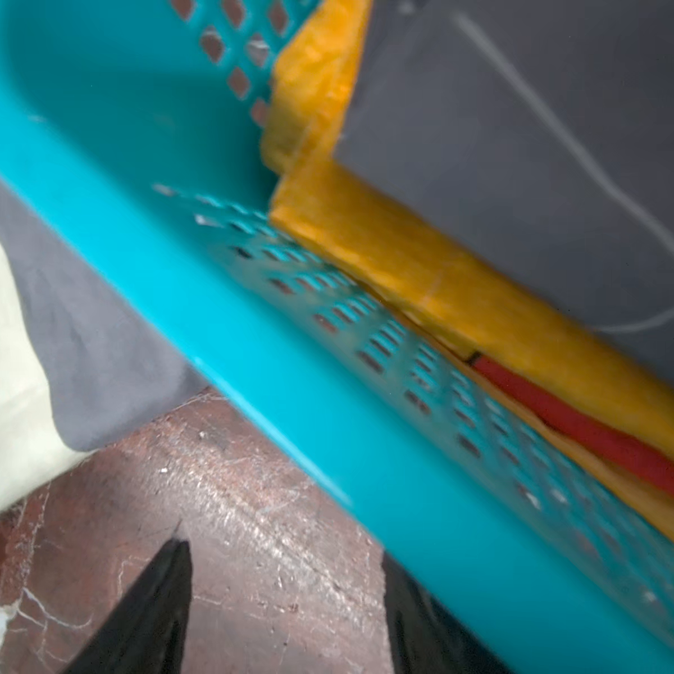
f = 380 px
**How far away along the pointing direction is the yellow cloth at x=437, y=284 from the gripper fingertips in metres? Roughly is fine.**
0.03 m

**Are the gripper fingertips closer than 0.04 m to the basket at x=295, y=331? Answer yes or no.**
No

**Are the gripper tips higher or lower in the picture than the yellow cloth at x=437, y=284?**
Lower

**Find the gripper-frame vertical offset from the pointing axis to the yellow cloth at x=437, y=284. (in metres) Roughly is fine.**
0.05 m up

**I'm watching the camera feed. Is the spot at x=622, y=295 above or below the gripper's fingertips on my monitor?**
Above

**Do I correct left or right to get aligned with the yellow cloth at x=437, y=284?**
Right

